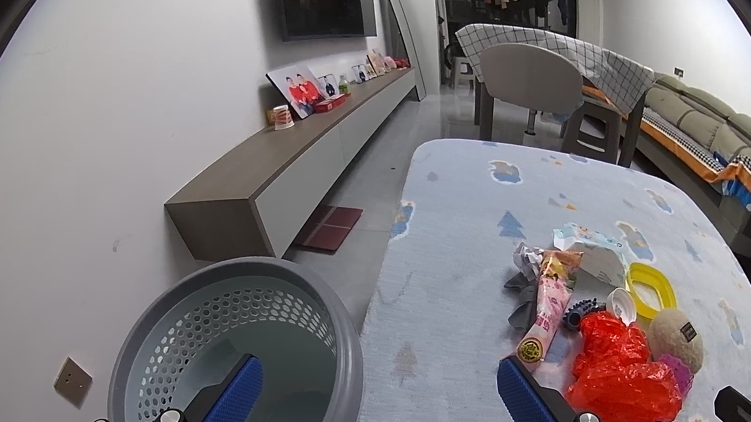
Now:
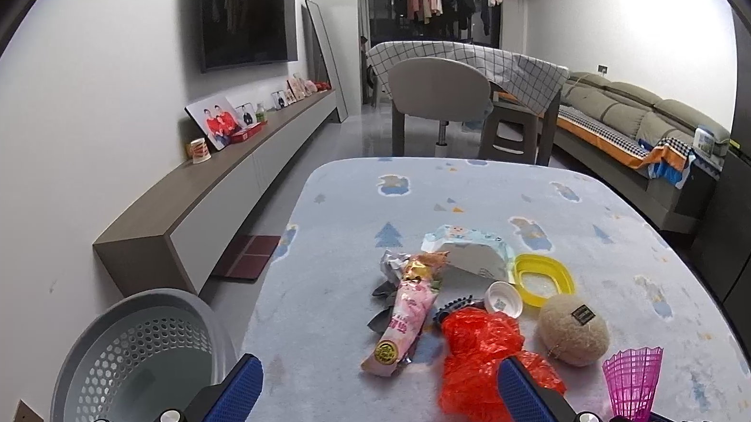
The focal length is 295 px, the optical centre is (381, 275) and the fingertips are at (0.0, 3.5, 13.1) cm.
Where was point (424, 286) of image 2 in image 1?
[561, 284]
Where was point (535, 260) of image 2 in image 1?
[644, 270]
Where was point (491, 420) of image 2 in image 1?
[616, 421]
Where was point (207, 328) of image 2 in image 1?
[325, 304]
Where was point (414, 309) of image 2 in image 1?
[555, 308]
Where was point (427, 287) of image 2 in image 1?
[564, 286]
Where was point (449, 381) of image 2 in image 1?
[585, 377]
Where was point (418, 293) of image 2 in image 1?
[557, 291]
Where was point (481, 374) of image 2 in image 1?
[624, 374]
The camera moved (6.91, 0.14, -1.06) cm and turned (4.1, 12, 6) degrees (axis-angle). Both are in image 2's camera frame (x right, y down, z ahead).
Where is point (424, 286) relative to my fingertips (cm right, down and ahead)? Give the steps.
In image 1: (561, 284)
Lens distortion: too large to triangulate
Estimated depth ≈ 25.7 cm
Right of the camera = (x - centre x) * depth / focal length = (424 - 381) * 25.7 / 295 = 3.7 cm
Down from the camera = (y - centre y) * depth / focal length = (286 - 275) * 25.7 / 295 = 1.0 cm
From the fingertips = (right, down, depth) - fingertips = (3.7, 1.0, 25.7) - (0.0, 3.5, 13.1) = (3.7, -2.5, 12.6) cm
Between the fingers? no
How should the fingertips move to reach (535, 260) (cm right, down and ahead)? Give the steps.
In image 1: (644, 270)
Lens distortion: too large to triangulate
Estimated depth ≈ 31.0 cm
Right of the camera ≈ 18.1 cm
Down from the camera ≈ -1.8 cm
From the fingertips = (right, down, depth) - fingertips = (18.1, -1.8, 31.0) - (0.0, 3.5, 13.1) = (18.1, -5.3, 17.9) cm
Between the fingers? no
